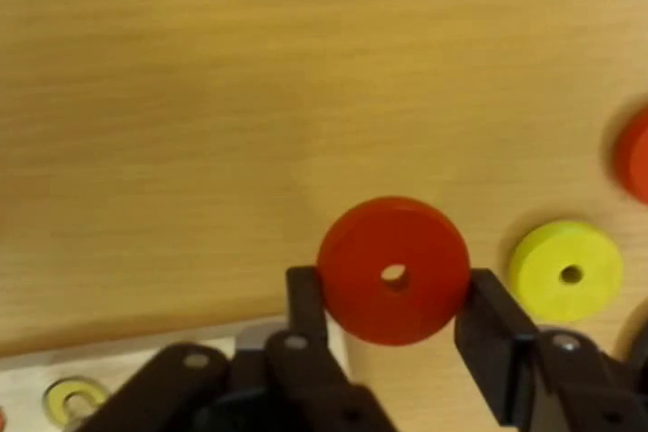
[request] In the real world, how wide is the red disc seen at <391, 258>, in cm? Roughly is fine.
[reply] 3 cm
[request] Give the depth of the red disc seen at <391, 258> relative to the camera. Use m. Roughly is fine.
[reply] 0.15 m
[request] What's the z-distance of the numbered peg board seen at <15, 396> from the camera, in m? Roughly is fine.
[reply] 0.26 m
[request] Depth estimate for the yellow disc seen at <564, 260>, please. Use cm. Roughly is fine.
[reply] 23 cm
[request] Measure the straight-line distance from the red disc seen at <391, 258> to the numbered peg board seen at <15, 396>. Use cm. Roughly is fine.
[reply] 17 cm
